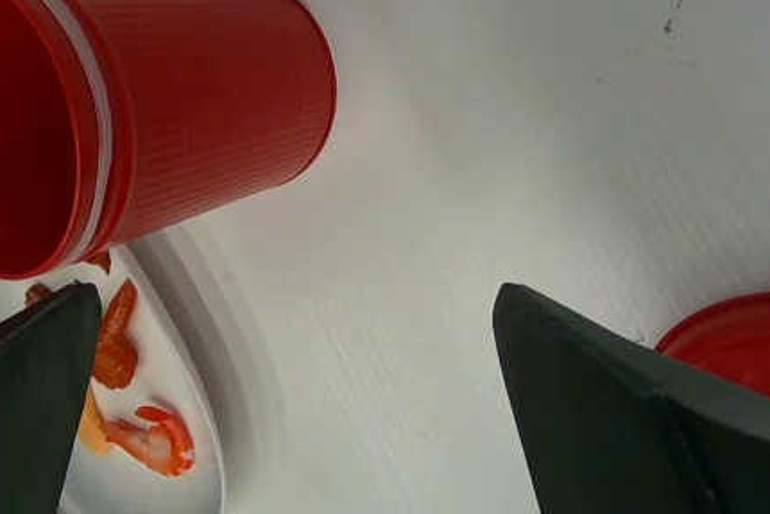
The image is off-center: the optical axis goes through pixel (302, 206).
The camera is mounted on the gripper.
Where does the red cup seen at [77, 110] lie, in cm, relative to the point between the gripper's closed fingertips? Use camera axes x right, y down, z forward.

(-6.3, -4.7, 5.3)

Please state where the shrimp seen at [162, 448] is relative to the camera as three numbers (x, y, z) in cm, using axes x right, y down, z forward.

(-8.8, 15.1, 43.7)

